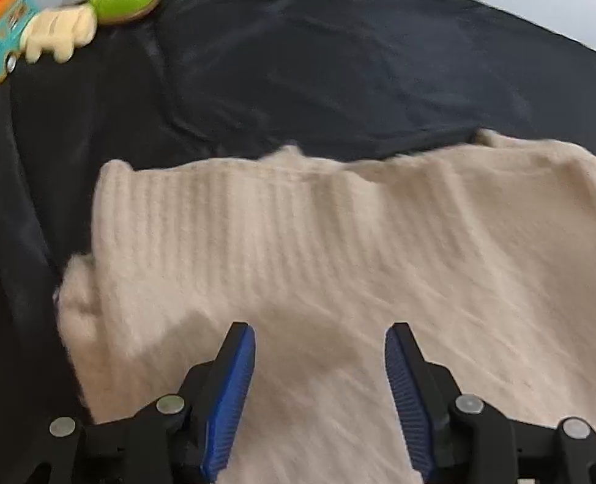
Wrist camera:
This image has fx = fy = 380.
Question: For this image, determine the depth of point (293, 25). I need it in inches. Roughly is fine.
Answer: About 11 in.

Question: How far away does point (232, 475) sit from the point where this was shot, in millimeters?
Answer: About 111 mm.

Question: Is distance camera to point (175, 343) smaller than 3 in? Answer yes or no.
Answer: No.

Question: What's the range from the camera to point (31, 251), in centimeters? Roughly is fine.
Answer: About 16 cm.

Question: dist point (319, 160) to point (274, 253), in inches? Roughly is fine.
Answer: About 3 in.

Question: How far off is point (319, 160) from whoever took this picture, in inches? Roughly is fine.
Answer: About 8 in.

